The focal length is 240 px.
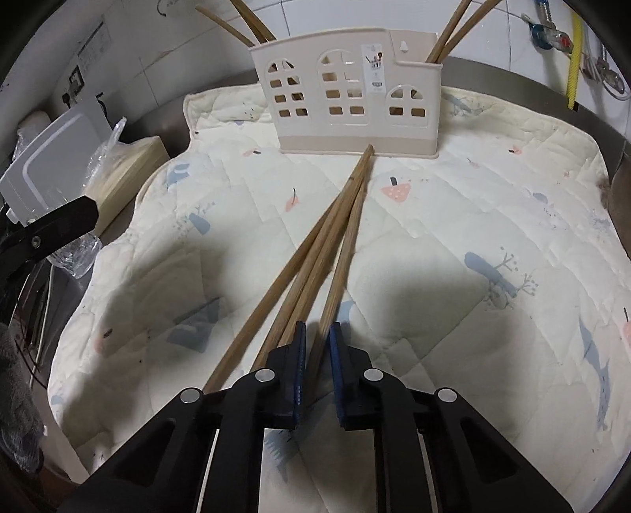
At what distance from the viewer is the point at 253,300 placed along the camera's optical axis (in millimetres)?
154

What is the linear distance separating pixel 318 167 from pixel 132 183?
35.2 cm

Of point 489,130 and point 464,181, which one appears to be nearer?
point 464,181

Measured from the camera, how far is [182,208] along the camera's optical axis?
24.3 centimetres

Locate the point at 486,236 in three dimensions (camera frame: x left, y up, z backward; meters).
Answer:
(-0.129, 0.024, -0.148)

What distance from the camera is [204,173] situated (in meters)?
0.285

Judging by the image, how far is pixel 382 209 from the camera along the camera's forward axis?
7.17 inches

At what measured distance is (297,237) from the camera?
0.181 meters

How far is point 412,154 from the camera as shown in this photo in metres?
0.224

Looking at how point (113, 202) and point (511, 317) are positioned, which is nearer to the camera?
point (511, 317)

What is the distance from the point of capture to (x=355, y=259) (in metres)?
0.158

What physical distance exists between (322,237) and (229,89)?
0.314 meters

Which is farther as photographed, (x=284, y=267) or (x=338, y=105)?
(x=338, y=105)

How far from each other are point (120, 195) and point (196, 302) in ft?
1.103

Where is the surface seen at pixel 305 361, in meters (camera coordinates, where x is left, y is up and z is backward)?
(0.005, -0.049, -0.121)

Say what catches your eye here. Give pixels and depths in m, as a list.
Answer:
- utensil holder [347,91]: 0.187 m
- quilted mat [473,205]: 0.169 m

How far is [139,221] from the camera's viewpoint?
0.253 metres
